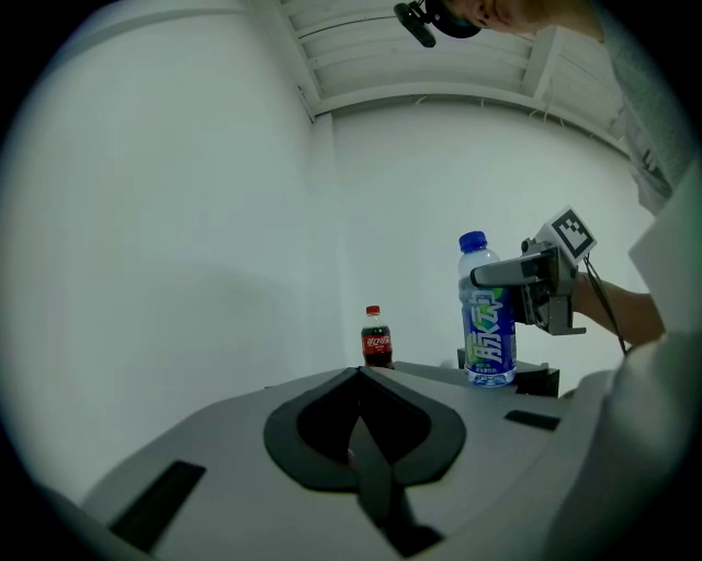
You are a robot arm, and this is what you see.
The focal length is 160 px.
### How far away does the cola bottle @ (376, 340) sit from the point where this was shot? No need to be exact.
It's about 31 centimetres away.

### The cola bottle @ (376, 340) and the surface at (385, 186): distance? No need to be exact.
Estimated: 74 centimetres.

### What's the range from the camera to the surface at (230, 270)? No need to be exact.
34 centimetres.

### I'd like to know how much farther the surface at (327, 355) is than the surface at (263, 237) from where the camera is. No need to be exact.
Just about 13 centimetres.

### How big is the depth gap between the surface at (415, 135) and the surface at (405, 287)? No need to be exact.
15 centimetres.

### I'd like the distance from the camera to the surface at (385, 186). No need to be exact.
Around 75 centimetres.

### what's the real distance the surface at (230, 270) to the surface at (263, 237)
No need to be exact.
Looks like 17 centimetres.

